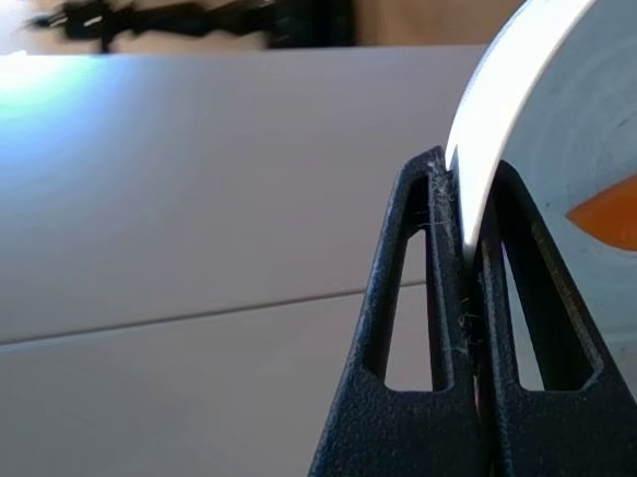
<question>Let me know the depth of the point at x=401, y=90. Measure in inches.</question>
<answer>28.6 inches</answer>
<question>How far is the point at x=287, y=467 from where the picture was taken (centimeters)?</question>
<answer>39.9 centimeters</answer>
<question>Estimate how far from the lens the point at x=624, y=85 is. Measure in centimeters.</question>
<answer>16.4 centimeters</answer>
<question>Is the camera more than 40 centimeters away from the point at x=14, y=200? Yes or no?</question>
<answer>Yes</answer>
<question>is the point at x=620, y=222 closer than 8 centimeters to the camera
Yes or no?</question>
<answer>No</answer>
